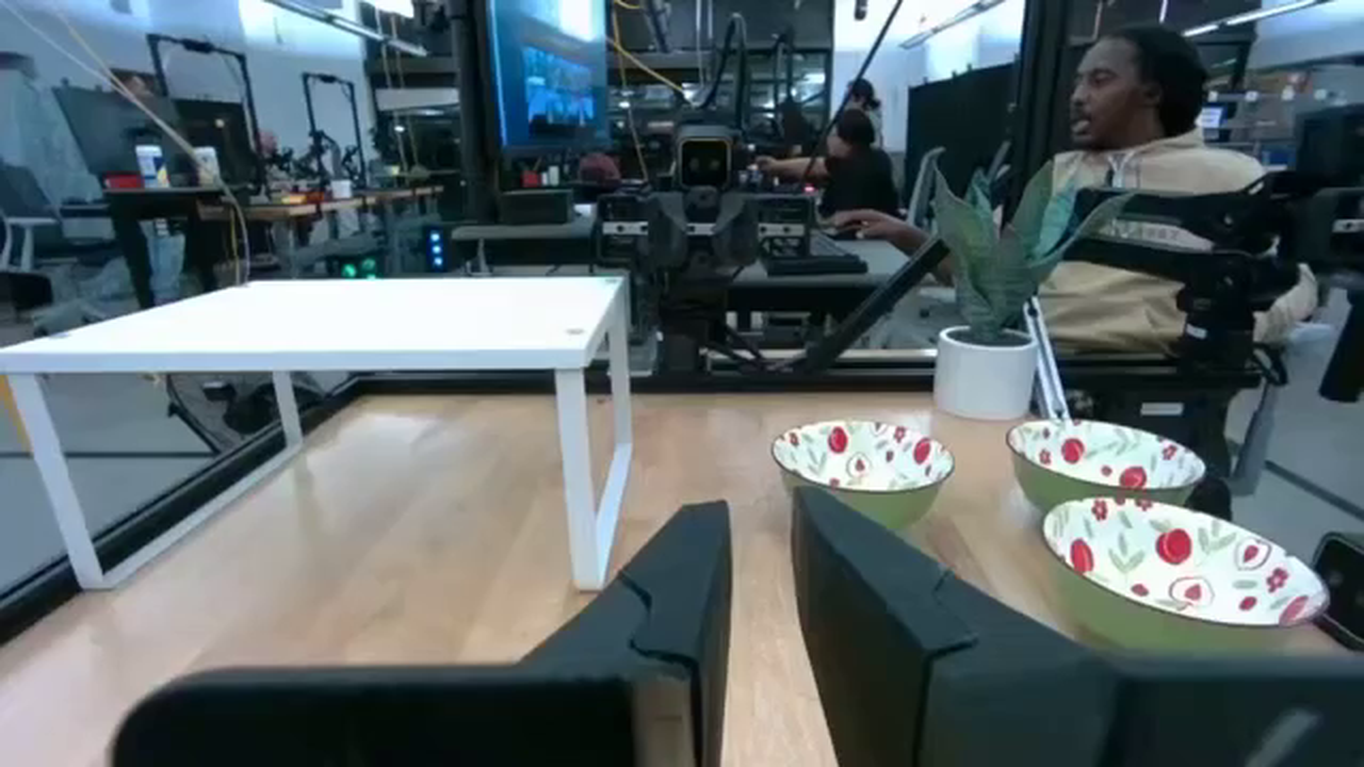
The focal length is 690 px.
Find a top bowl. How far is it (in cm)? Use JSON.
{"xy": [1081, 459], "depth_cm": 51.8}
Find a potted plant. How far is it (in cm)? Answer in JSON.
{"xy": [1007, 256], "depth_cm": 65.1}
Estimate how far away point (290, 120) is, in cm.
460.5
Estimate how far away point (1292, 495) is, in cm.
228.3
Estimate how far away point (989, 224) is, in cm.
65.7
